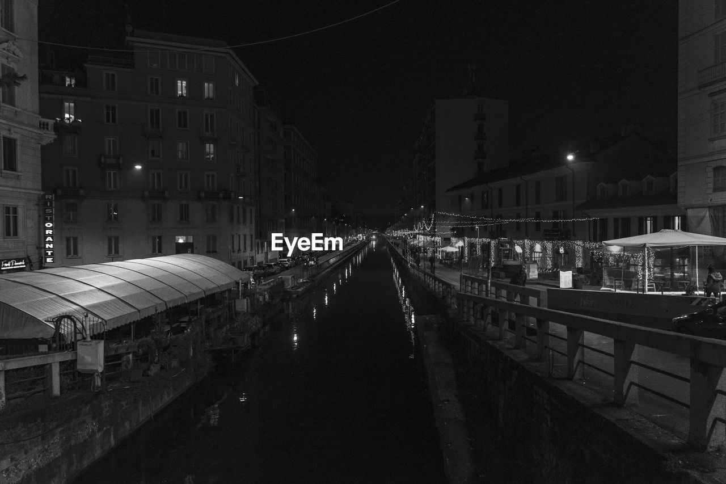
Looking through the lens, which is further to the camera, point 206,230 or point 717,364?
point 206,230

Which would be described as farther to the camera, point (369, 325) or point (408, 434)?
point (369, 325)

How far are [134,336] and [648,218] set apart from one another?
98.7 ft

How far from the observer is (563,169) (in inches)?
1592

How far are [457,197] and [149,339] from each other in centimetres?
5727

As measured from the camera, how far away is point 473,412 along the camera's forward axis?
1256 cm

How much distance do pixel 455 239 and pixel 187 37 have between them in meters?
36.6

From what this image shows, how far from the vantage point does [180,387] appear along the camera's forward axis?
52.9ft

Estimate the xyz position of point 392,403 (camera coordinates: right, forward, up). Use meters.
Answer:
(1.04, 17.08, -5.63)

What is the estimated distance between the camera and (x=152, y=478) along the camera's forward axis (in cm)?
1136

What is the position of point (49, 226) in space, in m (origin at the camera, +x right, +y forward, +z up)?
(-15.54, 24.34, 0.79)

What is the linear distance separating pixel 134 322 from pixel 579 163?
34112 mm

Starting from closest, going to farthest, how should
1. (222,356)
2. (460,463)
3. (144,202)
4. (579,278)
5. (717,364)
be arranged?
(717,364) → (460,463) → (222,356) → (579,278) → (144,202)

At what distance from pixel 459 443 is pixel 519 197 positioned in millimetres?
41049

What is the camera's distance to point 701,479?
437 cm

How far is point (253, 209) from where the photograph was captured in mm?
58750

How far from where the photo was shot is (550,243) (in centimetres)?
3834

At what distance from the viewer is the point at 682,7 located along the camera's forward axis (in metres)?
27.1

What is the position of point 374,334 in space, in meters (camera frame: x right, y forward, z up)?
(0.70, 29.53, -5.56)

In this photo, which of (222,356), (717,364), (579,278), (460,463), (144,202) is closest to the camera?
(717,364)

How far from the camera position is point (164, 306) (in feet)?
58.1

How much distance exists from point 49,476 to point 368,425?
8495mm

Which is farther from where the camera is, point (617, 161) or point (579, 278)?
point (617, 161)
